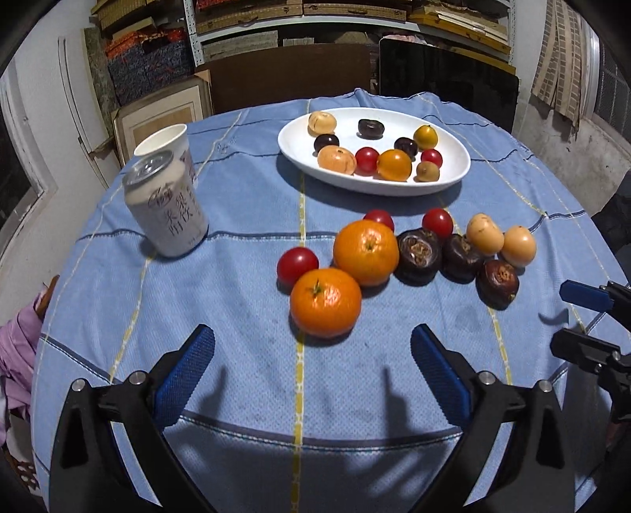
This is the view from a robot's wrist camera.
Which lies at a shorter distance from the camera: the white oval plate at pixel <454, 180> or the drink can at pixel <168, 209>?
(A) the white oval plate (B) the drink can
B
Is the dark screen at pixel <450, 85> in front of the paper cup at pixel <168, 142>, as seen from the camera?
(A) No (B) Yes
A
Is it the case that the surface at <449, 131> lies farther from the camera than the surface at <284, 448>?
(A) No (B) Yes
B
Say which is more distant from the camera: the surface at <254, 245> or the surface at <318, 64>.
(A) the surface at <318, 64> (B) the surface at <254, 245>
A
